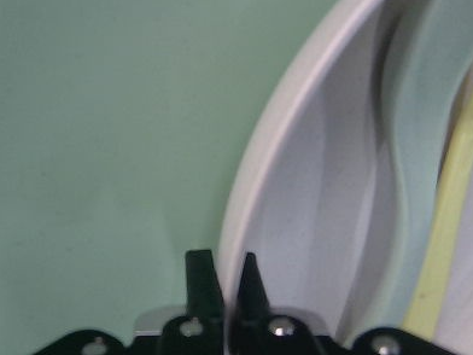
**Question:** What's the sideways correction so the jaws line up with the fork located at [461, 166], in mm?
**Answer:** 95 right

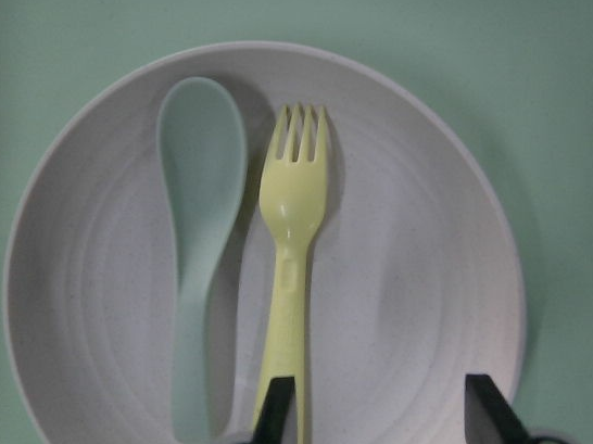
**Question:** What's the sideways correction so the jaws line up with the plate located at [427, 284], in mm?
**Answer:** 22 right

